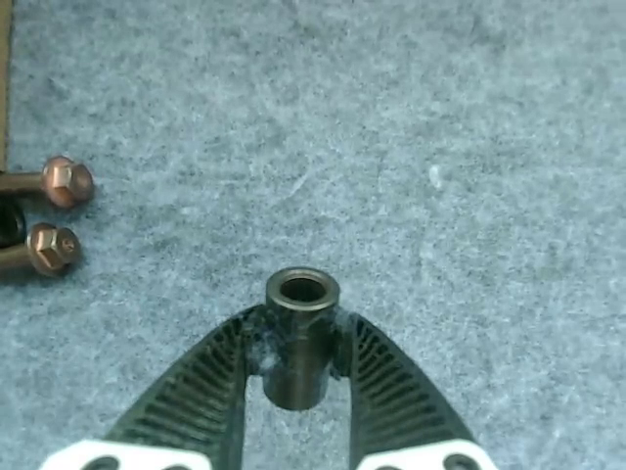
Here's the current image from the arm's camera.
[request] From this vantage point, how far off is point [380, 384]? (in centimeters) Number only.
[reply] 9.3
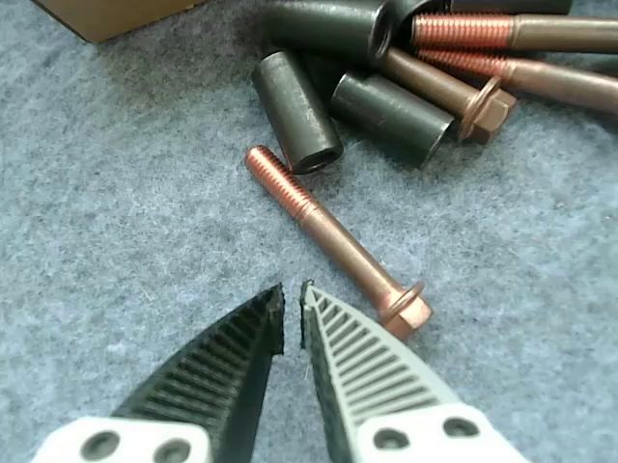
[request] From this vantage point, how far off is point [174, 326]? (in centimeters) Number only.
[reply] 14.4
